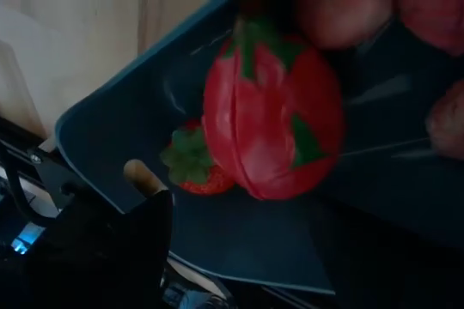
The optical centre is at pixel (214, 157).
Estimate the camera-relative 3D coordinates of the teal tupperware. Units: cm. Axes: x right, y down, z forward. (-4.6, -2.0, 12.1)
